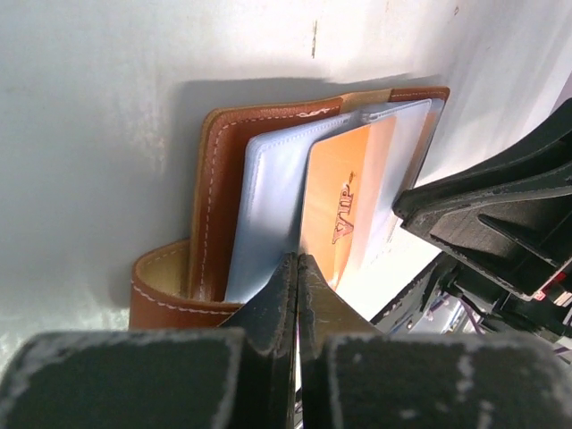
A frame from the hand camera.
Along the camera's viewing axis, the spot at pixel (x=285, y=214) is 0.126 m out.
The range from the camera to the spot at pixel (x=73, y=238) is 0.090 m.
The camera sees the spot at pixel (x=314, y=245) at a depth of 0.149 m.
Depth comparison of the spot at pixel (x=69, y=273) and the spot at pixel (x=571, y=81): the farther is the spot at pixel (x=571, y=81).
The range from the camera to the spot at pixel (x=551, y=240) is 0.195 m.
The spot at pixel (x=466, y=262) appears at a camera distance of 0.196 m.
